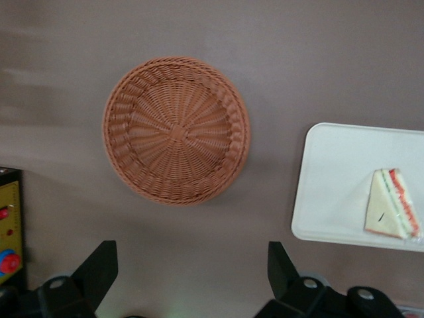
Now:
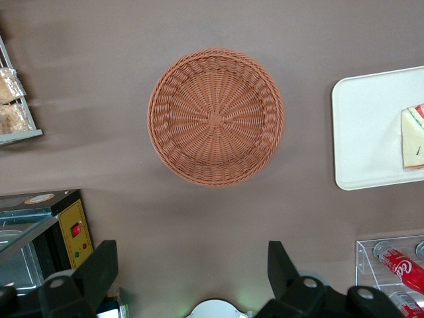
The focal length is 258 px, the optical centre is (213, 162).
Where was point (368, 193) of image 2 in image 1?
[322, 247]
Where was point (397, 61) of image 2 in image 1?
[381, 118]
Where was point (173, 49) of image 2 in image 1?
[150, 47]
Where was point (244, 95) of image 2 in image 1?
[213, 115]
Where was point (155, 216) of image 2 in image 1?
[95, 218]
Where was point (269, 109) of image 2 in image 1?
[236, 136]
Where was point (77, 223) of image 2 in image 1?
[5, 206]
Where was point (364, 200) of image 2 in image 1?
[317, 253]
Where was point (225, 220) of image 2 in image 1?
[168, 239]
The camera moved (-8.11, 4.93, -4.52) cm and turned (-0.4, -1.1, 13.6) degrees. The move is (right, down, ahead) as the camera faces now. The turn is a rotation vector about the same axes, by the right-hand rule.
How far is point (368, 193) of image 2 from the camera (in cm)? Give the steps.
Match in image 1: (322, 247)
Lens distortion: small
Corrected for the turn = (322, 247) rotated by (0.4, 1.1, -13.6) degrees = (345, 217)
Shift in y = 217 - 193 = 24 px
Pixels from centre = 217 - 162 = 55 px
Depth = (focal length * move down - pixels from centre * move ahead) / shift = (258 * 4.93 - 55 * (-4.52)) / 24 = (1271.94 - (-248.6)) / 24 = 1520.54 / 24 = 63.4 cm
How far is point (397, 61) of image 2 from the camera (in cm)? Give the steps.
Match in image 1: (381, 118)
Lens distortion: small
Corrected for the turn = (381, 118) rotated by (0.4, 1.1, -13.6) degrees = (373, 76)
Shift in x = 373 - 397 = -24 px
Pixels from centre = 373 - 213 = 160 px
Depth = (focal length * move right - pixels from centre * move ahead) / shift = (258 * (-8.11) - 160 * (-4.52)) / (-24) = (-2092.38 - (-723.2)) / (-24) = -1369.18 / (-24) = 57.0 cm
